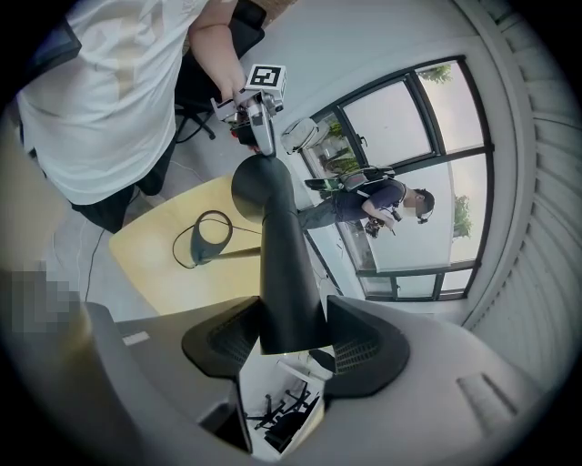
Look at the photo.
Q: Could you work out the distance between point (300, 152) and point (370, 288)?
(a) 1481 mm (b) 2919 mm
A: (b)
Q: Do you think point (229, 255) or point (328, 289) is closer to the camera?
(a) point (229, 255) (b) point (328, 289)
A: (a)
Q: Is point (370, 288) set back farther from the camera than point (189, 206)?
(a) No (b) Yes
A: (b)
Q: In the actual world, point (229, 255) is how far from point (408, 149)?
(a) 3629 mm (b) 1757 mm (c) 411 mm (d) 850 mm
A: (b)
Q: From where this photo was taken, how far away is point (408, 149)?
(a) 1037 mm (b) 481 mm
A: (a)
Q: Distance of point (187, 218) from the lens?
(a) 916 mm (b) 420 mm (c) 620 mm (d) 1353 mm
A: (b)
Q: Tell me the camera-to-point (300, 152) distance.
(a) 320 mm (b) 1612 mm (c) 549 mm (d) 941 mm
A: (b)
